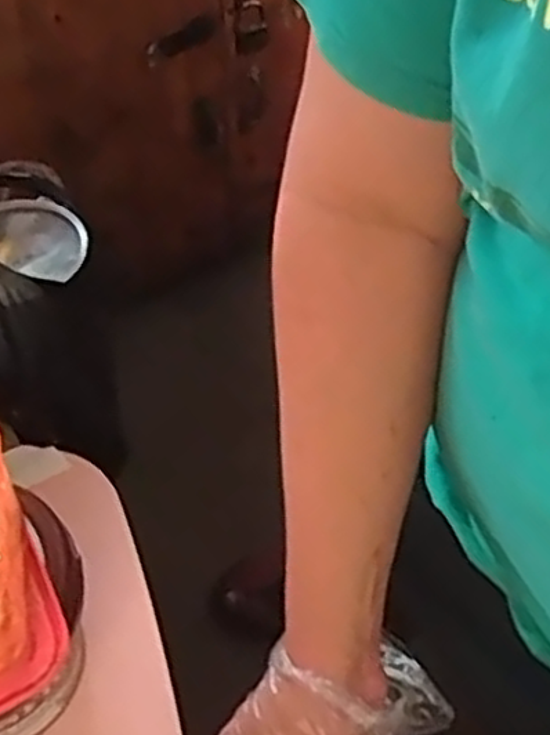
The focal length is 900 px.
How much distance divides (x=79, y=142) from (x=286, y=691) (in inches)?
38.52

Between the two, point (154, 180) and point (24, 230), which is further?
point (154, 180)

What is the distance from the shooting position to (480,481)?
16.38 inches

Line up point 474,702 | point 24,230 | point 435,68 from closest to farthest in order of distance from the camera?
point 435,68, point 474,702, point 24,230

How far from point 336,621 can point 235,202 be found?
3.977ft

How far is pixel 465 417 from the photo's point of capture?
40.6 cm

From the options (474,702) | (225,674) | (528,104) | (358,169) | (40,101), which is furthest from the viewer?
(225,674)

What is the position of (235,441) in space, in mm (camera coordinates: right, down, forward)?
(-60, 110, 1388)

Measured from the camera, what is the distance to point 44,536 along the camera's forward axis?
0.500 m

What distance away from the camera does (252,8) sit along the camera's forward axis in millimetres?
1254

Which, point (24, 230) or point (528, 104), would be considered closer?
point (528, 104)

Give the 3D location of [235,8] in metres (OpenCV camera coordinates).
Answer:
(-0.056, -0.511, 1.242)

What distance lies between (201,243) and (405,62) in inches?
50.46

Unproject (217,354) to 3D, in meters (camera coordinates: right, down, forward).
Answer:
(-0.085, -0.021, 1.337)

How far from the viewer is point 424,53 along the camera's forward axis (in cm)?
31.3

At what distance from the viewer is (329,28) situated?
333 millimetres

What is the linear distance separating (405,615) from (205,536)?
0.856 meters

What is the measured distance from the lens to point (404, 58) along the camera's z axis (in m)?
0.318

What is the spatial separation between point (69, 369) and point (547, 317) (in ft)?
1.580

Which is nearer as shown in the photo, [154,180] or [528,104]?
[528,104]

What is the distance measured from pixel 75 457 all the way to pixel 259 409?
0.749 m

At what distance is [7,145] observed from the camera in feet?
3.910

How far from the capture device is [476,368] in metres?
0.383
